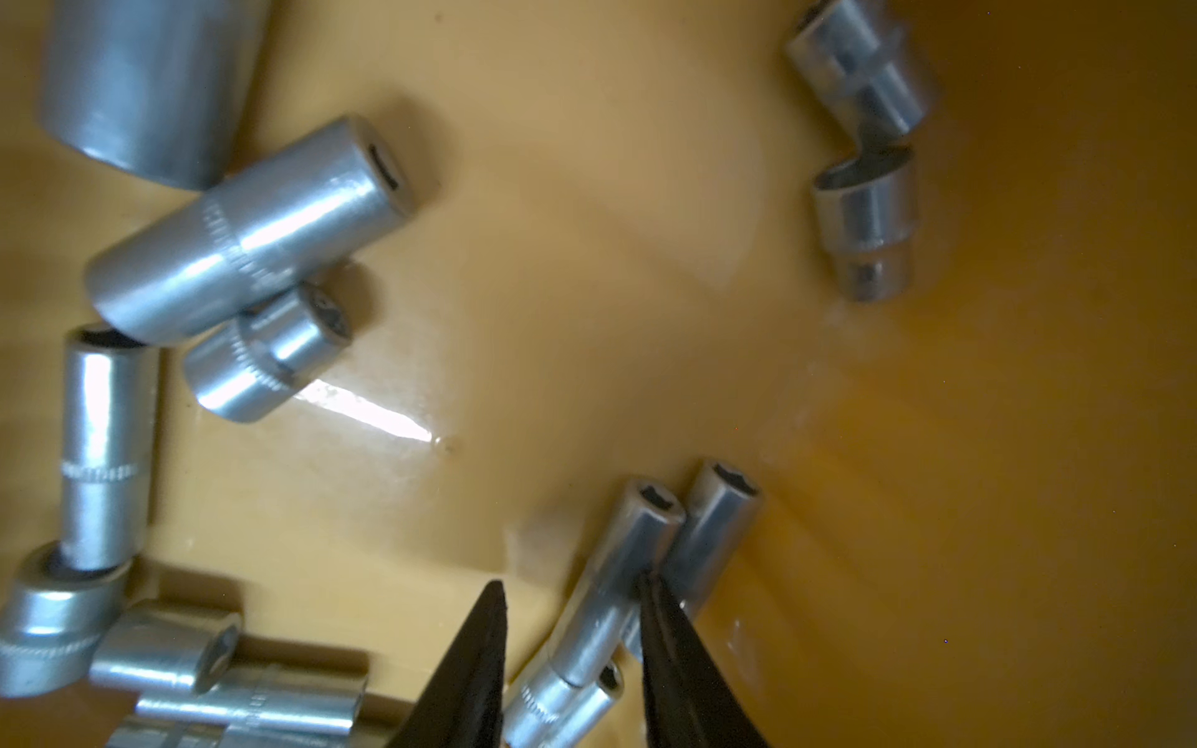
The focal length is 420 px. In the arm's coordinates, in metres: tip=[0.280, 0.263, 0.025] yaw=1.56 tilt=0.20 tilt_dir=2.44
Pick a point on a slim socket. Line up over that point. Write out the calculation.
Slim socket: at (621, 570)
Going straight down, the gripper lands at: (585, 605)
Offset right in the picture ≈ 0.008 m
Offset up in the picture ≈ 0.010 m
Picture right, in the arm's axes = (cos(yaw), sin(yaw)) = (cos(1.56), sin(1.56)) = (0.011, 1.000)
Picture up, in the arm's axes = (-sin(yaw), cos(yaw)) = (-1.000, 0.011)
Move = offset right * picture right + offset up * picture up = 0.008 * (0.011, 1.000) + 0.010 * (-1.000, 0.011) = (-0.010, 0.008) m
Target = tip + move = (0.280, 0.263) + (-0.010, 0.008) = (0.270, 0.271) m
Length of the move = sqrt((-0.010)^2 + 0.008^2) = 0.013 m
Lined up already (within 0.02 m)? 0.013 < 0.02, so yes
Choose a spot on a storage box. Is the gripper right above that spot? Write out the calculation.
Storage box: at (582, 258)
Going straight down, the gripper lands at: (585, 605)
Offset right in the picture ≈ 0.000 m
Offset up in the picture ≈ 0.071 m
Picture right, in the arm's axes = (cos(yaw), sin(yaw)) = (cos(1.56), sin(1.56)) = (0.011, 1.000)
Picture up, in the arm's axes = (-sin(yaw), cos(yaw)) = (-1.000, 0.011)
Move = offset right * picture right + offset up * picture up = 0.000 * (0.011, 1.000) + 0.071 * (-1.000, 0.011) = (-0.071, 0.001) m
Target = tip + move = (0.280, 0.263) + (-0.071, 0.001) = (0.209, 0.264) m
Length of the move = sqrt((-0.071)^2 + 0.001^2) = 0.071 m
Lined up (within 0.02 m)? 0.071 >= 0.02, so no
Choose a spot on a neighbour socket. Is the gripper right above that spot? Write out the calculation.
Neighbour socket: at (712, 517)
Going straight down, the gripper lands at: (585, 605)
Offset right in the picture ≈ 0.028 m
Offset up in the picture ≈ 0.020 m
Picture right, in the arm's axes = (cos(yaw), sin(yaw)) = (cos(1.56), sin(1.56)) = (0.011, 1.000)
Picture up, in the arm's axes = (-sin(yaw), cos(yaw)) = (-1.000, 0.011)
Move = offset right * picture right + offset up * picture up = 0.028 * (0.011, 1.000) + 0.020 * (-1.000, 0.011) = (-0.020, 0.028) m
Target = tip + move = (0.280, 0.263) + (-0.020, 0.028) = (0.260, 0.291) m
Length of the move = sqrt((-0.020)^2 + 0.028^2) = 0.034 m
Lined up (within 0.02 m)? 0.034 >= 0.02, so no
